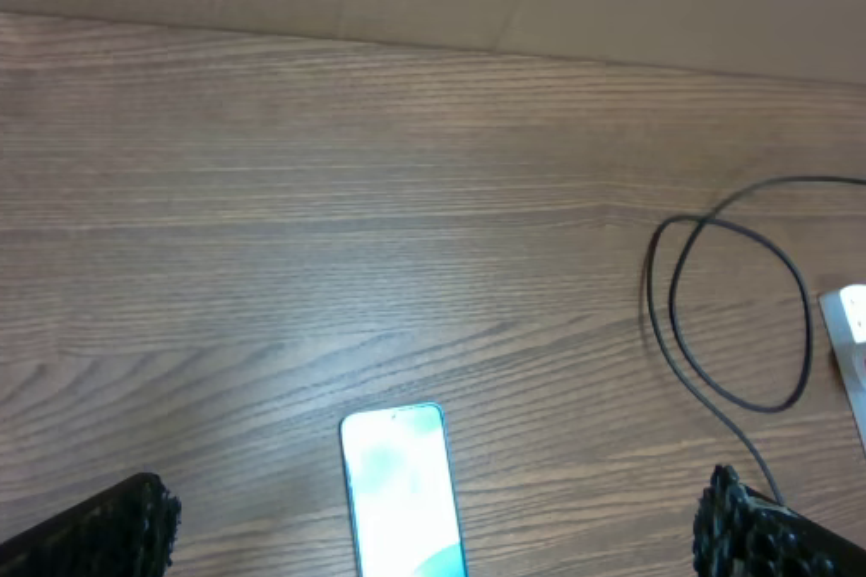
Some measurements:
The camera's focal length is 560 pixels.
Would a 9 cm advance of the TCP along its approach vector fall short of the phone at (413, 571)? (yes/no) Yes
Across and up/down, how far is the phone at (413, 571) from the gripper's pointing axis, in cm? 2.0 left, 26.1 down
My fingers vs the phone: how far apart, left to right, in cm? 2.0 left
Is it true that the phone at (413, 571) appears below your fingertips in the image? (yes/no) Yes
